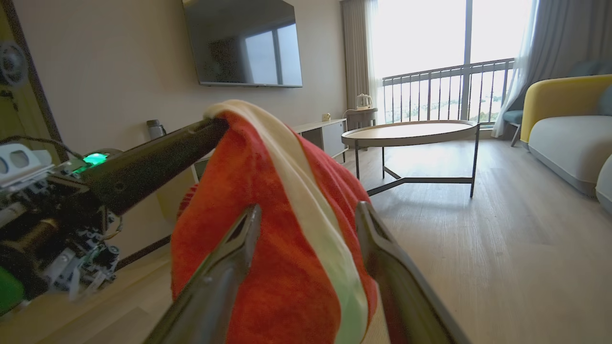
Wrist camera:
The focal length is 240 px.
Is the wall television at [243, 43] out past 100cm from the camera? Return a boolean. true
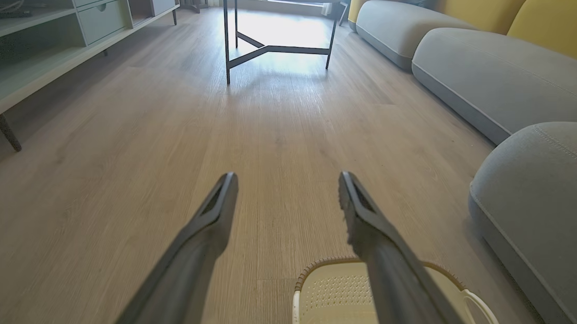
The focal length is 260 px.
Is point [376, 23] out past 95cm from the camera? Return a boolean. true
